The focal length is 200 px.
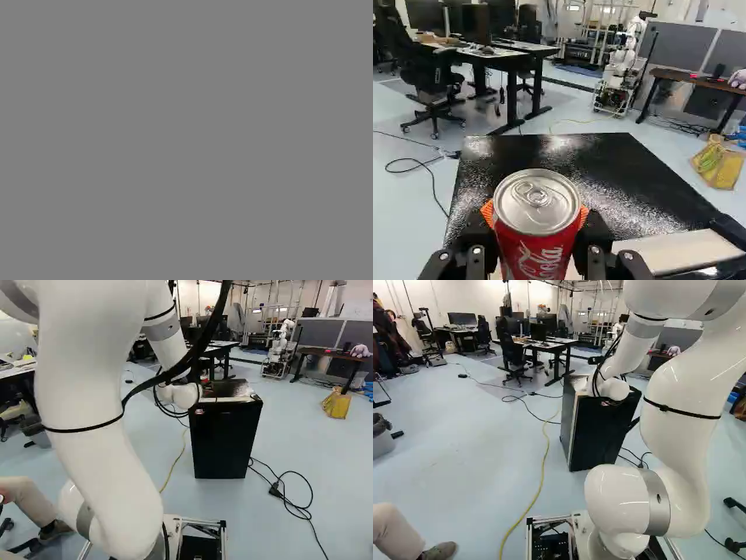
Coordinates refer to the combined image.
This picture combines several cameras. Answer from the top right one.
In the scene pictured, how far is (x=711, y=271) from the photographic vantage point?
277 millimetres

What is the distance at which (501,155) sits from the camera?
450mm

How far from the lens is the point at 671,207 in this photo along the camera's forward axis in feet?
1.240

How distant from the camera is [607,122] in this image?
2.920 meters

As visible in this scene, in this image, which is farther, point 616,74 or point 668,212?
point 616,74

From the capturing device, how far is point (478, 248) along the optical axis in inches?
4.35

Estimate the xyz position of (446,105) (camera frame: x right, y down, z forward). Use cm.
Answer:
(-147.8, -44.4, 257.0)

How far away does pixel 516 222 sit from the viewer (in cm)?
11.3

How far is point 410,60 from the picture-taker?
5.353ft

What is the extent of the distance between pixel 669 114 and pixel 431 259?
11.744ft

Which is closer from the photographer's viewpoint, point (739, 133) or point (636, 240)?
point (636, 240)

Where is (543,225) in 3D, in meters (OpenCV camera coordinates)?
(-0.009, 0.050, 0.114)

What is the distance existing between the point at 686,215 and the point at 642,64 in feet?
10.332

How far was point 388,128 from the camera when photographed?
1924mm

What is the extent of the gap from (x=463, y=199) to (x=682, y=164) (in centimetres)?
233.9

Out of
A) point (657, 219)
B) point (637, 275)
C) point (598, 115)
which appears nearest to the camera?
point (637, 275)

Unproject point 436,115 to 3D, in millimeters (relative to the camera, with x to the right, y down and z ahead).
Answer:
(-1343, -263, 2130)

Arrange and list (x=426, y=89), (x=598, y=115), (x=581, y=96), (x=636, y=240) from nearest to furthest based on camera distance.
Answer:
(x=636, y=240) < (x=426, y=89) < (x=598, y=115) < (x=581, y=96)

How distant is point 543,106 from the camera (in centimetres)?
302.7

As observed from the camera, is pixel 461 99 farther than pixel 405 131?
Yes

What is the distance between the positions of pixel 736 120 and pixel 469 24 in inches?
129.84

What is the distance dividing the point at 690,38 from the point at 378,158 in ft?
12.323

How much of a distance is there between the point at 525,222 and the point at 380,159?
6.578ft
